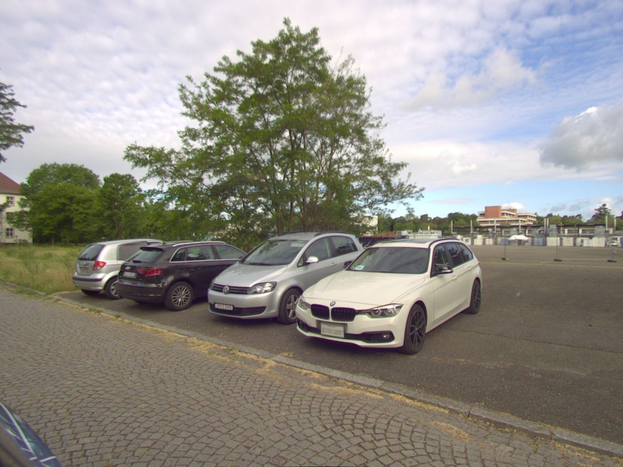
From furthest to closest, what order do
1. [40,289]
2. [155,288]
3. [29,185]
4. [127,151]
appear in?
1. [29,185]
2. [127,151]
3. [40,289]
4. [155,288]

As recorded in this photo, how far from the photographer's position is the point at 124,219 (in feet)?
193

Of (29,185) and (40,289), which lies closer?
(40,289)

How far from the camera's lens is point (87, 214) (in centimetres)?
6704

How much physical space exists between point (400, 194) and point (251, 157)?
787 centimetres

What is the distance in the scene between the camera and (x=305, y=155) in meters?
14.2

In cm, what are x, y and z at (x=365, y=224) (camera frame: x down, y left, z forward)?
(-40, -248, 1776)

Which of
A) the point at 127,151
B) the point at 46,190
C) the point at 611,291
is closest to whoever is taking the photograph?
the point at 611,291

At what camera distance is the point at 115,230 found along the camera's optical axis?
6055 centimetres

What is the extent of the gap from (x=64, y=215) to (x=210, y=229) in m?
65.3

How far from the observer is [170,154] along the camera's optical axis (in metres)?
14.2

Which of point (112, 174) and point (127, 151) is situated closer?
point (127, 151)

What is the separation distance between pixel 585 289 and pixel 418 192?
9.04m

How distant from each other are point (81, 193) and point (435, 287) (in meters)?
78.0

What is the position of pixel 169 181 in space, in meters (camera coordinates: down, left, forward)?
(-1.94, 5.37, 14.94)

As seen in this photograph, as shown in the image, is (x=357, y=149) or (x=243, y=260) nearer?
(x=243, y=260)

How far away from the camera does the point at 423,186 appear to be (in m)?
20.0

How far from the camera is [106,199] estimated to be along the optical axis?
59.1m

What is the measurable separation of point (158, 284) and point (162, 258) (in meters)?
0.54

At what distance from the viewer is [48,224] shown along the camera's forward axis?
6692 centimetres

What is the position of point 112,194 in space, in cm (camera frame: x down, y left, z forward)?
(-582, 3047, 6072)

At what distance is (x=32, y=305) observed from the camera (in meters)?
9.26

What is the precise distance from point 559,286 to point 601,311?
310 centimetres
